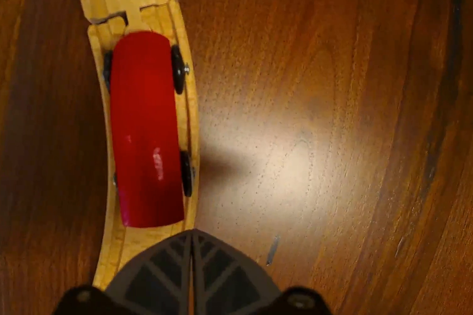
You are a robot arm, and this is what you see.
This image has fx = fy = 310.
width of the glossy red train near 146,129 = 2.5 centimetres
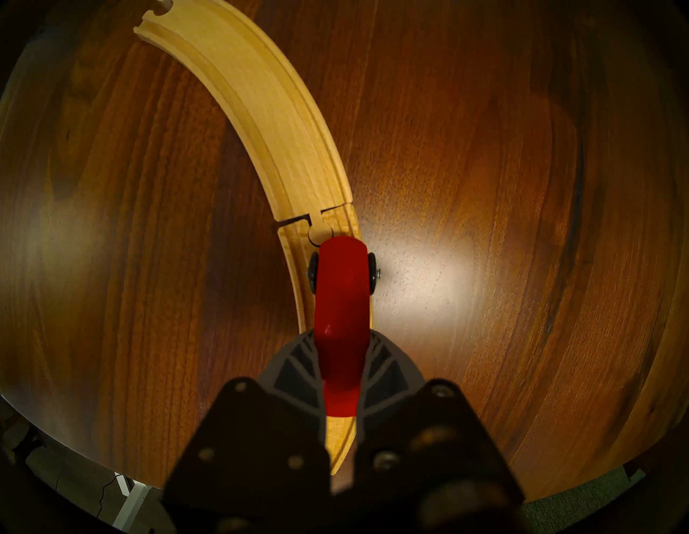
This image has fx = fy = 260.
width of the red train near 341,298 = 2.3 centimetres
